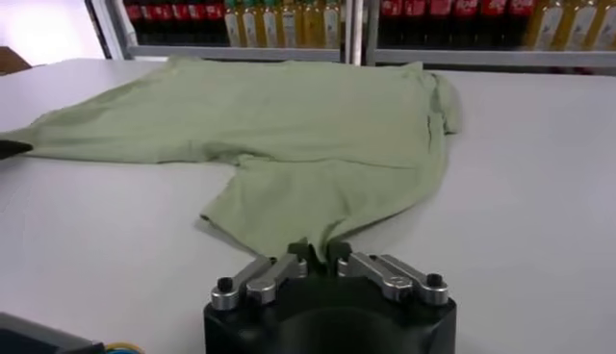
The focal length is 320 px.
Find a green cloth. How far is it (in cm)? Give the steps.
Pixel: (328, 131)
Edges: (30, 152), (444, 162)
Apparent span = sqrt((444 - 30)**2 + (162 - 152)**2) = 414 px
Actual span ~ 50.0 cm
Distance from the camera = focal length * actual span / apparent span = 320 * 50.0 / 414 = 38.6 cm
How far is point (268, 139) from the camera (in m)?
0.391
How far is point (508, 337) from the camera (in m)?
0.190
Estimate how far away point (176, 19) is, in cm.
118.4
